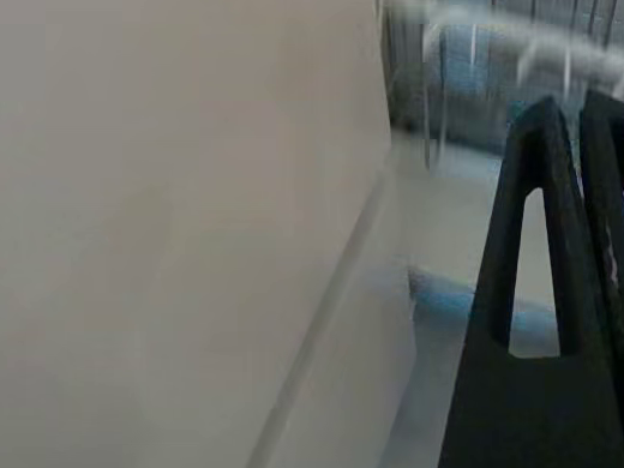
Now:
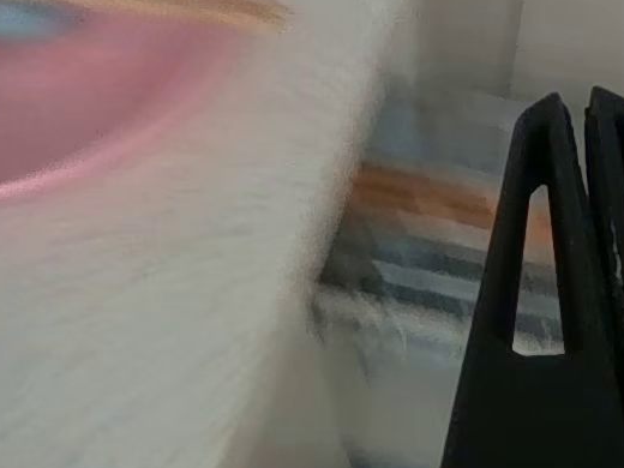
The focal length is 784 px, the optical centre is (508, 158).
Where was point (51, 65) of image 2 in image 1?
out of view
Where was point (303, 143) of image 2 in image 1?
out of view
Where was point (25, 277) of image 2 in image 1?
out of view
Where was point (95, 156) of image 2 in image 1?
out of view
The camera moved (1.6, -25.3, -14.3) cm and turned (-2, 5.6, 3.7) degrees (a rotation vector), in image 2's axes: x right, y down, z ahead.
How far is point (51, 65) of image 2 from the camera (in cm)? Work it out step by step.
In image 1: out of view, so can't triangulate
Depth by eye ≈ 34.1 cm
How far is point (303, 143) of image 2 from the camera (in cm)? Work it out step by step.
In image 1: out of view, so can't triangulate
Depth by eye ≈ 34.1 cm
